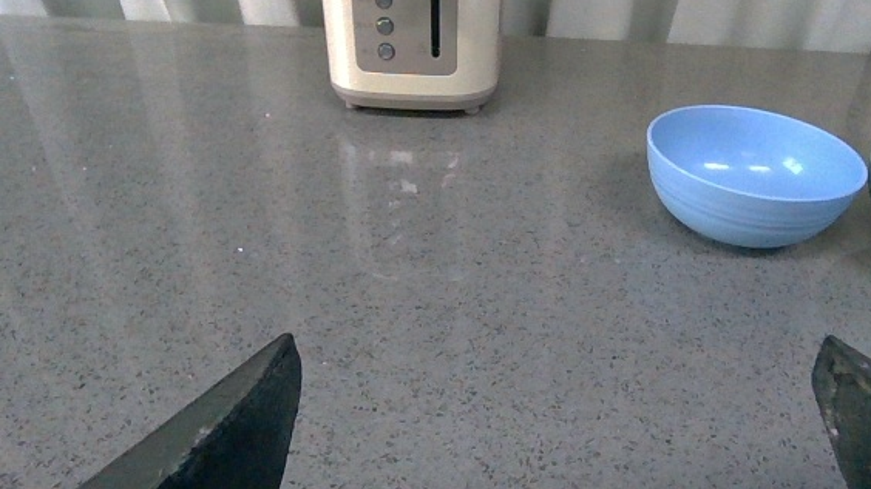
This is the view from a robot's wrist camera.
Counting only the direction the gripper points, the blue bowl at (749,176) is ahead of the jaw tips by 0.324 m.
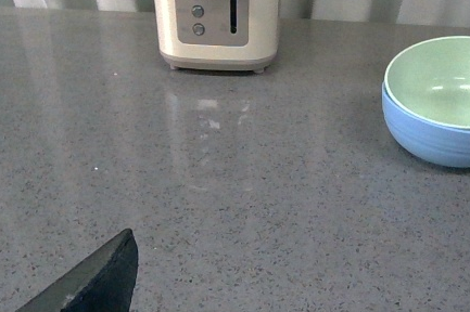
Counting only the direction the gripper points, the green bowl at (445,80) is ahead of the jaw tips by 0.341 m.
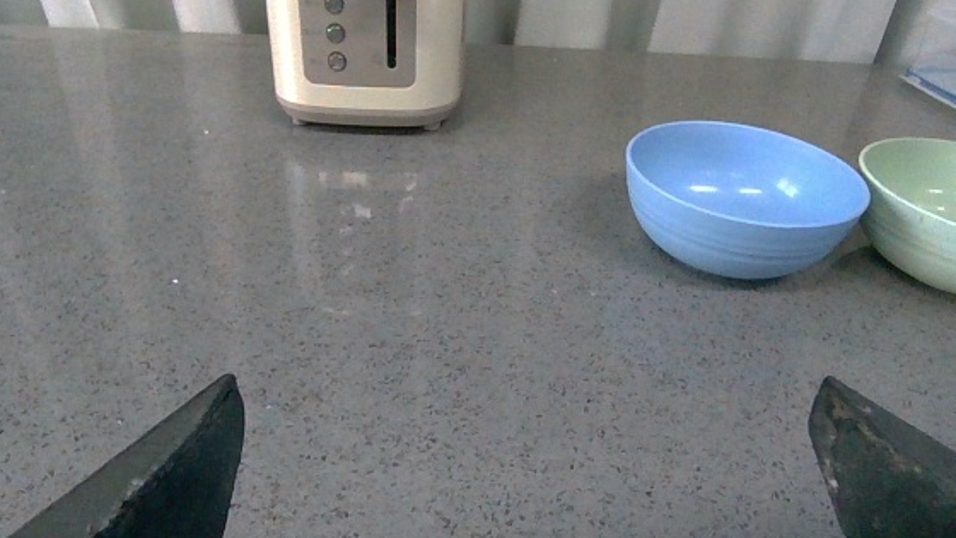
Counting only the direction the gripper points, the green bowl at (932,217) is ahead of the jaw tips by 0.237 m.
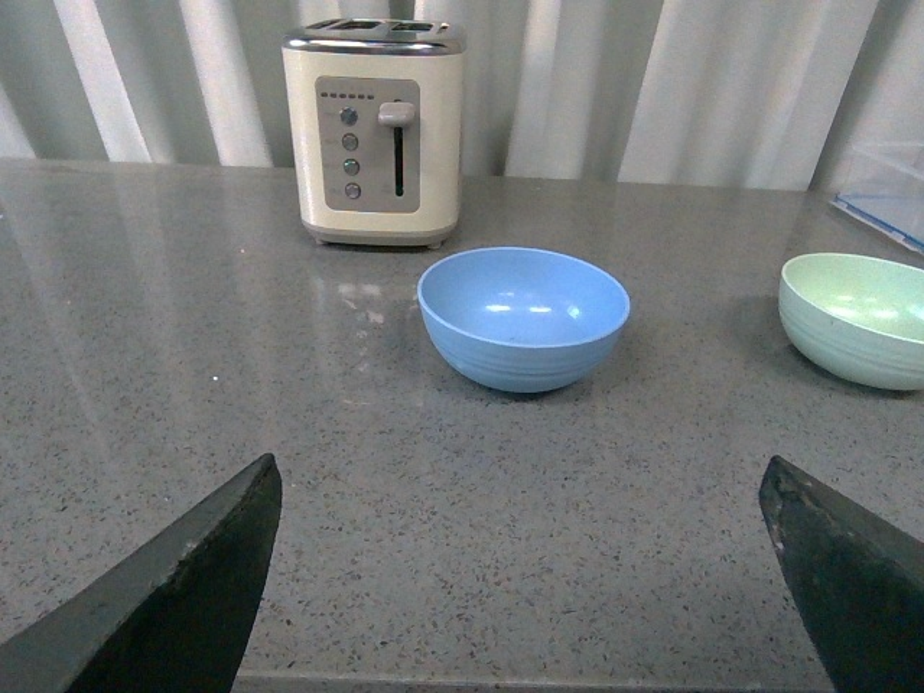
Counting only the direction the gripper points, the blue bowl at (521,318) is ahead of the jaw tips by 0.312 m.
